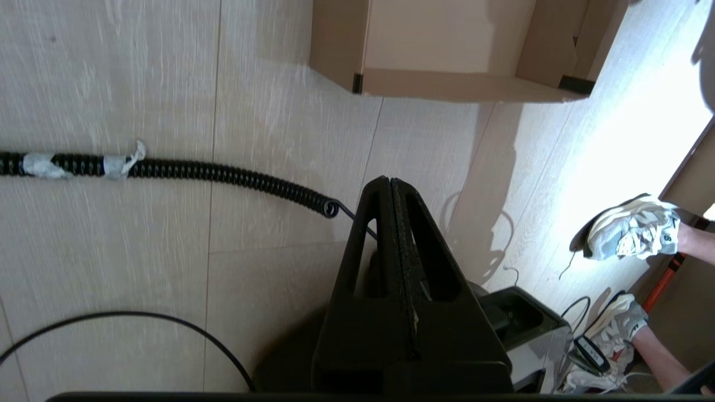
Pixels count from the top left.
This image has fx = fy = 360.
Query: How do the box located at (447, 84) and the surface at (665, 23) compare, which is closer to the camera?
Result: the box located at (447, 84)
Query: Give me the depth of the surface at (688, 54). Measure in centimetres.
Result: about 70.5 cm
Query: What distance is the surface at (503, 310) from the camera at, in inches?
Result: about 18.1 in
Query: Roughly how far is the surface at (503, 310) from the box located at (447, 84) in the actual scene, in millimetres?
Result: about 289 mm
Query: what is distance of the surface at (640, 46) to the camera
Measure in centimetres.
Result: about 62.7 cm
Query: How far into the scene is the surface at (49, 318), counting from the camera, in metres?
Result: about 0.398 m
